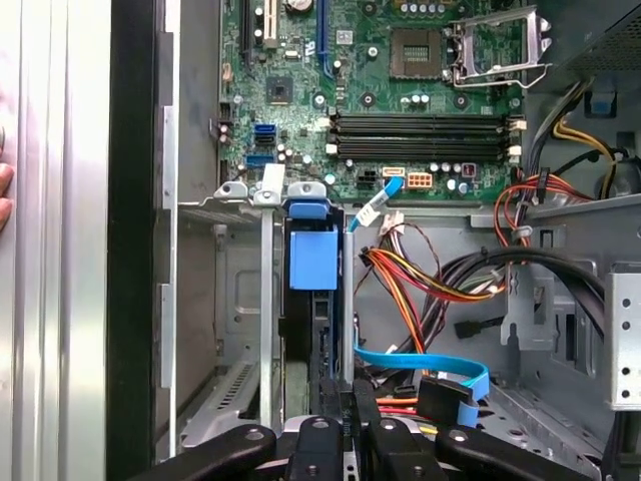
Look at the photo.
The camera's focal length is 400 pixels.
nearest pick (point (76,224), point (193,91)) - point (193,91)
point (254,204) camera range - 178 mm
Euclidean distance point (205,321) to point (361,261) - 130 mm
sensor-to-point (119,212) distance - 163 mm
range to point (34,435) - 336 mm
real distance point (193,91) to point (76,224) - 168 mm
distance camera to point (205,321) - 293 mm
